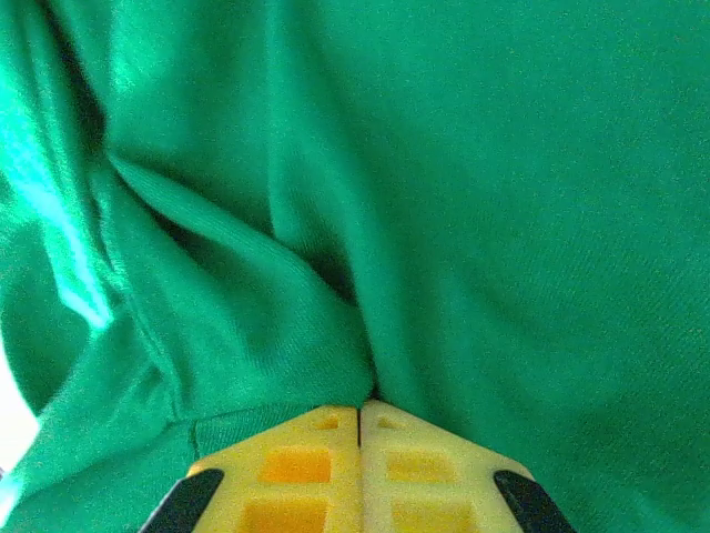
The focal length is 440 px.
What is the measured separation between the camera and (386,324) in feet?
0.299

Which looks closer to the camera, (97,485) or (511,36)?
(511,36)

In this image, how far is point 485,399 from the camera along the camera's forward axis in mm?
90

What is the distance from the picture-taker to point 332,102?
89mm

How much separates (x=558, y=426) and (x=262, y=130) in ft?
0.297

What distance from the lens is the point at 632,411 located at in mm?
83

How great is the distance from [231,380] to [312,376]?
0.070 ft

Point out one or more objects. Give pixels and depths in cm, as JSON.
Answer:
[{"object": "gathered pleat", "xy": [499, 167], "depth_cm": 8.3}]

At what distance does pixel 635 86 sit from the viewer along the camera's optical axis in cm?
7.1

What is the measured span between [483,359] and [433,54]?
0.198 ft

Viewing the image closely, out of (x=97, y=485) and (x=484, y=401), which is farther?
(x=97, y=485)

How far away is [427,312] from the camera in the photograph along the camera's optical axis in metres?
0.091

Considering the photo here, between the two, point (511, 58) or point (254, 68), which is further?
point (254, 68)

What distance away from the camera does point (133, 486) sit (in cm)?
11.3

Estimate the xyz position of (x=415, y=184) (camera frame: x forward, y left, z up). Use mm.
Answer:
(89, -13, 17)

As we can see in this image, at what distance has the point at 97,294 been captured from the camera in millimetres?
133

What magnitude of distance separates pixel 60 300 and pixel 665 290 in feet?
0.616

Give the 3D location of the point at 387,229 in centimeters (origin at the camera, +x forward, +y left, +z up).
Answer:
(9.0, -0.7, 0.8)
